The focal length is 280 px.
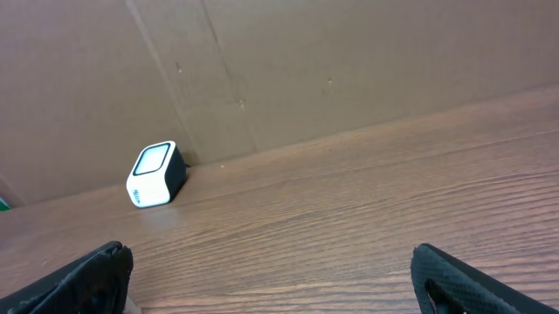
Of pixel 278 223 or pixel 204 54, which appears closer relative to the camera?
pixel 278 223

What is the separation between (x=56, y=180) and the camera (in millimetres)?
782

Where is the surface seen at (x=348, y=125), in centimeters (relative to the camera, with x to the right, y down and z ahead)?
(15.3, -6.6, 61.1)

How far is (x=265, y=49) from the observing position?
0.557 meters

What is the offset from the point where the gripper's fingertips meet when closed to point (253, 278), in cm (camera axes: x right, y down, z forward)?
(-2.7, 10.9, 23.6)

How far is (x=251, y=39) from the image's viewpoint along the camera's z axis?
1.807 feet

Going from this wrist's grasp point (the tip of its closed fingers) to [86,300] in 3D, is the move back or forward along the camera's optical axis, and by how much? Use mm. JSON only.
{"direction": "back", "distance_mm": 19}

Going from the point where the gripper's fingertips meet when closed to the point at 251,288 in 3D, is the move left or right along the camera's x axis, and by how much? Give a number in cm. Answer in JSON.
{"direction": "left", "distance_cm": 2.9}

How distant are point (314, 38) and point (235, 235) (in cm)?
38.5

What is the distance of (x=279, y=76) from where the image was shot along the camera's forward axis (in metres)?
0.579

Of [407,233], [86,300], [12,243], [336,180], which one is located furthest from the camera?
[12,243]

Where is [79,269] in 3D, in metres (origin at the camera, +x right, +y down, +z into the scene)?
(-0.051, 0.029, 0.072)

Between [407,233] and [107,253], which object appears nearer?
[107,253]

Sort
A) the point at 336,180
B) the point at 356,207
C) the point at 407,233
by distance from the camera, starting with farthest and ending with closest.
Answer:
the point at 336,180 → the point at 356,207 → the point at 407,233

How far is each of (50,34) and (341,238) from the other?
27.69 inches

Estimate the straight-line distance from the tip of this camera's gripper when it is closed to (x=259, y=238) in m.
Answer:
0.308

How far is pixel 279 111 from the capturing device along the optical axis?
0.614 meters

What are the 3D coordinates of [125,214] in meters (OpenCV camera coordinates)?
(-0.313, 0.120, 0.581)

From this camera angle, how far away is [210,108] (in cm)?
62.9

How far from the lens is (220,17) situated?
53.8 cm

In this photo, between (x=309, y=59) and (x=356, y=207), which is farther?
(x=309, y=59)

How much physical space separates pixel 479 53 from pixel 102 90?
0.779 m

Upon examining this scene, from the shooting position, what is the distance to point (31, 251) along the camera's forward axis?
21.86 inches

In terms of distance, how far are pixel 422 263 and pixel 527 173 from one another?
0.373 metres

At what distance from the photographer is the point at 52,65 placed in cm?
62.3

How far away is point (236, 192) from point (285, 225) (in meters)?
0.153

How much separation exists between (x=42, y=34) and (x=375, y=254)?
0.758 metres
